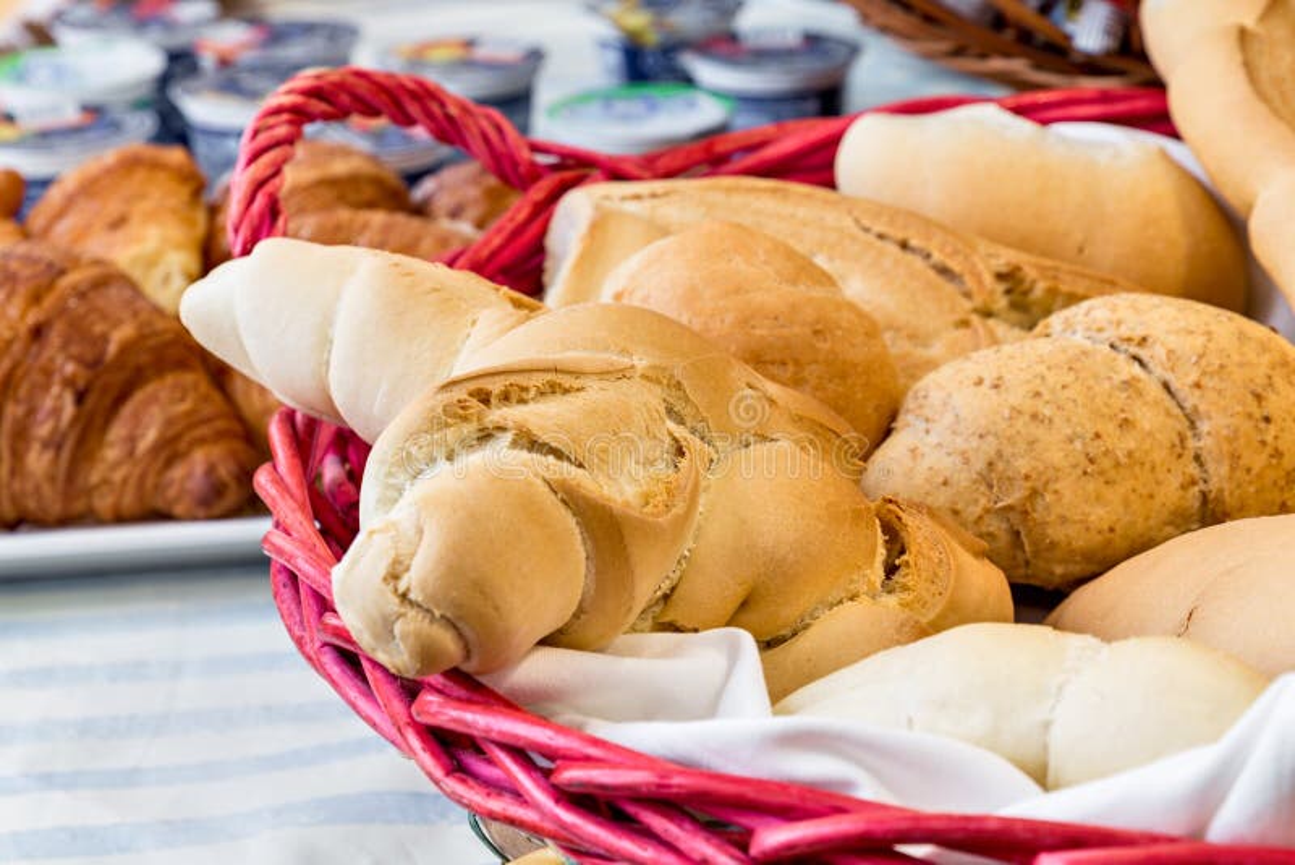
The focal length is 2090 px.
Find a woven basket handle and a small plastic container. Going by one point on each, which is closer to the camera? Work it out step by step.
Woven basket handle: at (361, 102), depth ≈ 58.7 cm
Small plastic container: at (635, 117), depth ≈ 85.2 cm
Comparison: 58.7 < 85.2
Closer: woven basket handle
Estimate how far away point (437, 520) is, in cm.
44.2
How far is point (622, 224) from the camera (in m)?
0.596
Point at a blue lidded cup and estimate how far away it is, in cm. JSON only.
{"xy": [774, 73], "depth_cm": 88.6}
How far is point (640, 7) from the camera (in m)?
1.002
